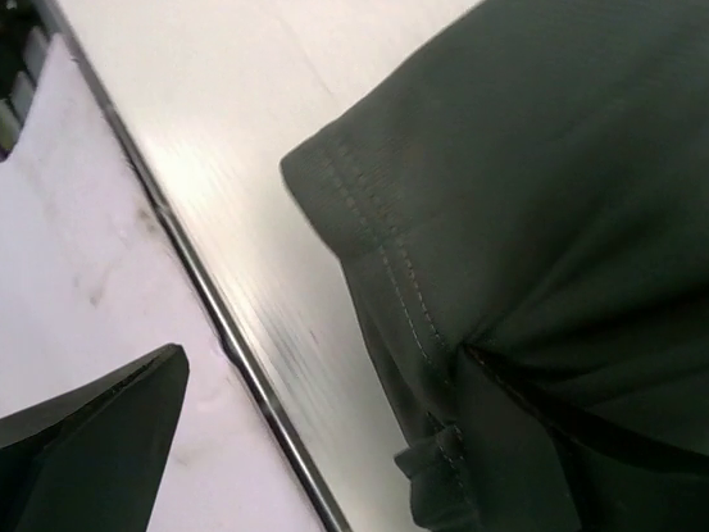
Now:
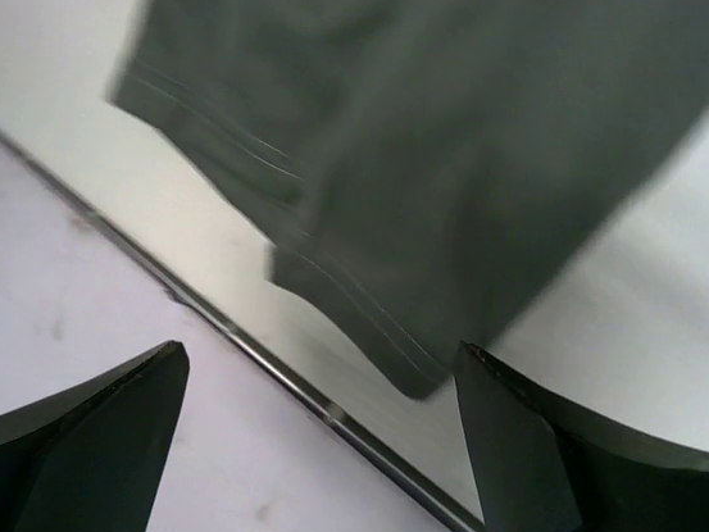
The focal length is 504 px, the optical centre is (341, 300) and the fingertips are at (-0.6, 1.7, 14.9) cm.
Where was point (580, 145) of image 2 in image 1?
out of view
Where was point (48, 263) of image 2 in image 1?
[103, 231]
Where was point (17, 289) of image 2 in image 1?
[66, 233]
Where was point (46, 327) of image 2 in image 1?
[86, 287]
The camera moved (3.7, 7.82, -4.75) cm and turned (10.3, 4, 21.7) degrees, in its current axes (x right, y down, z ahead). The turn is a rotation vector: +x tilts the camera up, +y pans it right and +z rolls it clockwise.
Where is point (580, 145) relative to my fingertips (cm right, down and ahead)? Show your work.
In image 1: out of view, so can't triangulate
Depth ~ 15.7 cm
Right of the camera = (x - centre x) * depth / focal length = (580 - 341) * 15.7 / 504 = 7.4 cm
Down from the camera = (y - centre y) * depth / focal length = (145 - 300) * 15.7 / 504 = -4.8 cm
Offset = (right, down, depth) - fingertips = (7.4, -4.8, 15.7) - (-0.6, 1.7, 14.9) = (8.0, -6.5, 0.8) cm
Between the fingers? no
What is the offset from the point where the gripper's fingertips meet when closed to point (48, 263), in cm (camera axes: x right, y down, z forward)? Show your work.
In image 1: (103, 231)
Lens distortion: small
Corrected for the turn = (103, 231) rotated by (-10.3, -4, -21.7) degrees = (65, 423)
Disparity in y = 423 - 263 = 160 px
Pixels from centre = 423 - 300 = 123 px
Depth = (focal length * move down - pixels from centre * move ahead) / disparity = (504 * 7.82 - 123 * (-4.75)) / 160 = (3941.28 - (-584.25)) / 160 = 4525.53 / 160 = 28.3 cm
Right of the camera ~ -16.7 cm
Down from the camera ~ -2.1 cm
Offset = (right, down, depth) - fingertips = (-16.7, -2.1, 28.3) - (-0.6, 1.7, 14.9) = (-16.1, -3.8, 13.4) cm
Between the fingers? no
